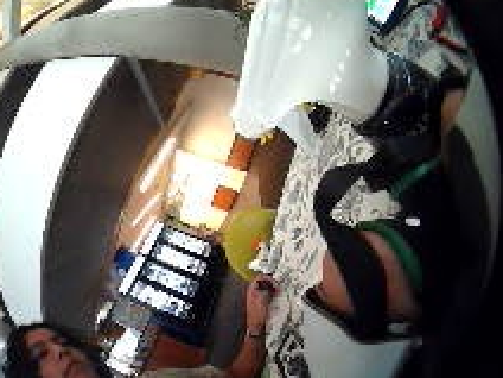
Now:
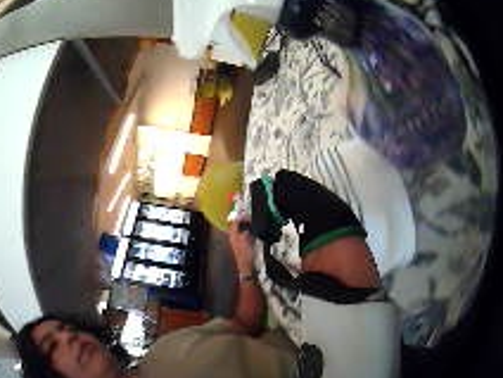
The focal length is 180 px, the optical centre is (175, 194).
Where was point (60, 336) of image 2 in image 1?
[52, 347]
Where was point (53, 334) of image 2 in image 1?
[46, 343]
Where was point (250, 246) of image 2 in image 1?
[265, 306]
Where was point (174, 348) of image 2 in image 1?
out of view
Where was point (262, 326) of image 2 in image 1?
out of view
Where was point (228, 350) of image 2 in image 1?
out of view
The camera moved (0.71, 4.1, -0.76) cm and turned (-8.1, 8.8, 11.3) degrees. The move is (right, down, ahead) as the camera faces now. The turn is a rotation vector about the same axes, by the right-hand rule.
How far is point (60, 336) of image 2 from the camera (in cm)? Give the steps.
Match in image 1: (52, 347)
Lens distortion: too large to triangulate
Estimated depth: about 28.8 cm
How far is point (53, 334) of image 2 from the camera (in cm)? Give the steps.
Match in image 1: (46, 343)
Lens distortion: too large to triangulate
Estimated depth: about 28.9 cm
